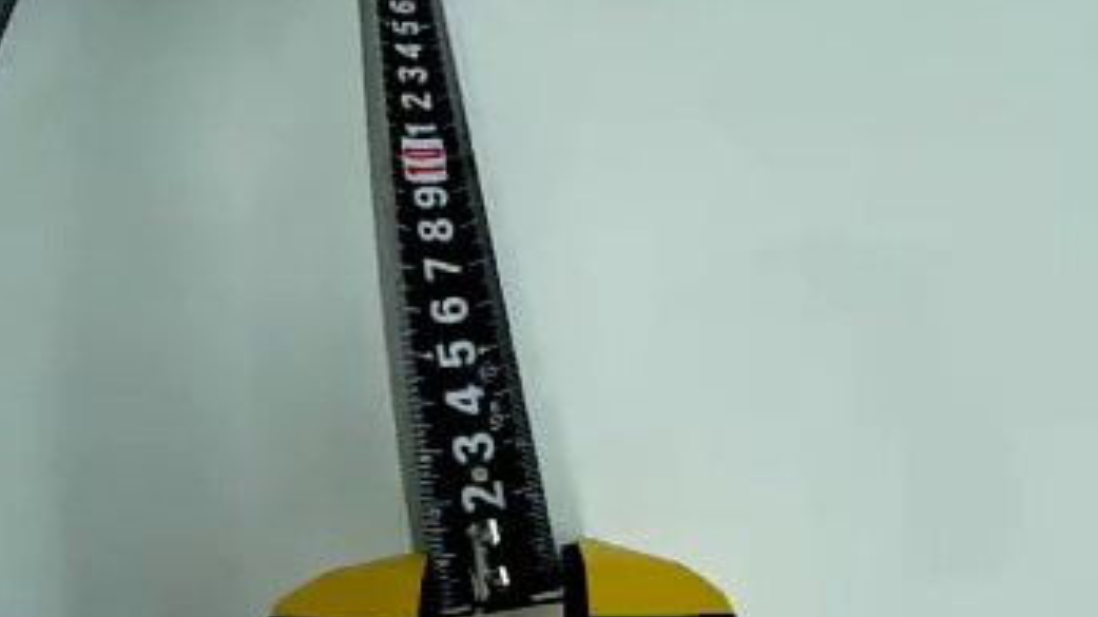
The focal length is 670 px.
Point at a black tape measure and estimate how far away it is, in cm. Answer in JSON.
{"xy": [479, 498], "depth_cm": 12.2}
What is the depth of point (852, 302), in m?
0.145
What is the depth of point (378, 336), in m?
0.148
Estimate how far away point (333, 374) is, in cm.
14.4
